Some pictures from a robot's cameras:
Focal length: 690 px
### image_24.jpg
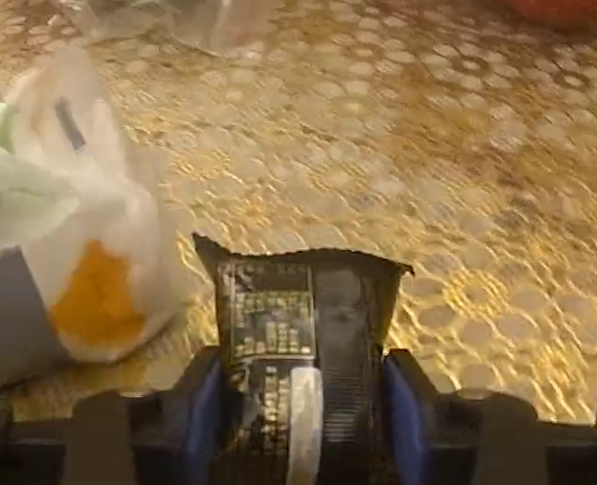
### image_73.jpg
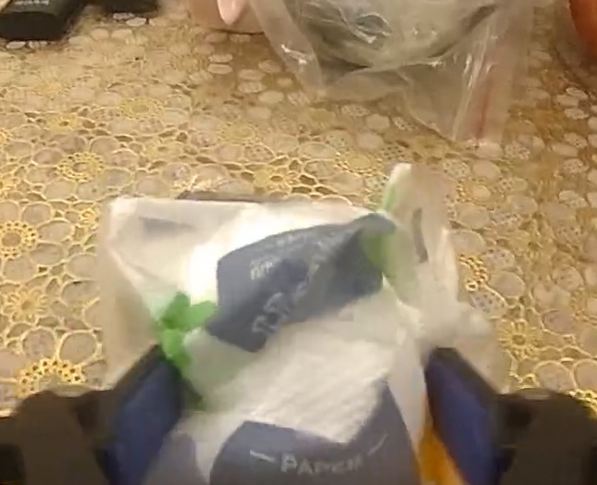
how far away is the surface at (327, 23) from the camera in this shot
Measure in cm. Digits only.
28.9
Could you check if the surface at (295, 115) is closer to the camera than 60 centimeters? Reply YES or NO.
YES
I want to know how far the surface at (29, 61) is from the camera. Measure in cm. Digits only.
32.6
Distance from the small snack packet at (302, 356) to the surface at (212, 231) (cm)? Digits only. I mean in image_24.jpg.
10.0
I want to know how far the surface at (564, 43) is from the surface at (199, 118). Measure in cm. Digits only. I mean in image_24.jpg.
19.0
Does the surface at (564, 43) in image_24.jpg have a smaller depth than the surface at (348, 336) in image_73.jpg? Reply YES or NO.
NO
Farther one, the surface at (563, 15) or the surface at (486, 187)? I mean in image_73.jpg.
surface at (563, 15)
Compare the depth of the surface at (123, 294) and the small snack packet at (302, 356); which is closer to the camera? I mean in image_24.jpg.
small snack packet at (302, 356)
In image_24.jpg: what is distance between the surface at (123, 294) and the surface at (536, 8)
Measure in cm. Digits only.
26.0
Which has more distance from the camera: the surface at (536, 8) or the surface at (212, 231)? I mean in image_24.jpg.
surface at (536, 8)
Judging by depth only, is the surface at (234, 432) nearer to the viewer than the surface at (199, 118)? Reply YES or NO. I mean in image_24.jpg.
YES
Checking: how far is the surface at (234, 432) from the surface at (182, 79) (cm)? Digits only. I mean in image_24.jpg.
20.3
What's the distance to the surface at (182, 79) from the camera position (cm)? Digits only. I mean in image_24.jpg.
29.1
